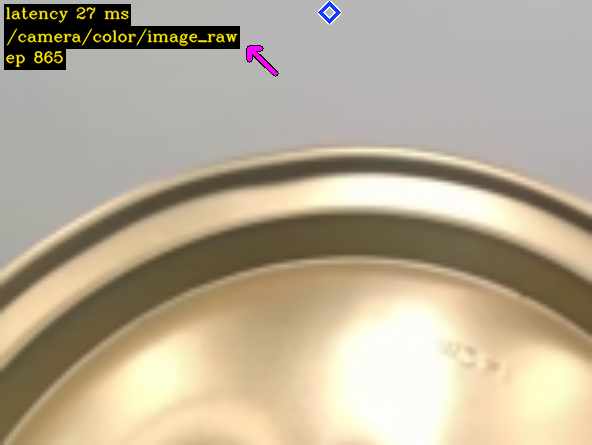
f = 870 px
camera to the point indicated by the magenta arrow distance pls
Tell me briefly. About 16.1 inches.
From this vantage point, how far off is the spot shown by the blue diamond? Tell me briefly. Estimated at 16.1 inches.
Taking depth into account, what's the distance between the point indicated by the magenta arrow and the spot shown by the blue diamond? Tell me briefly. I get 1.6 inches.
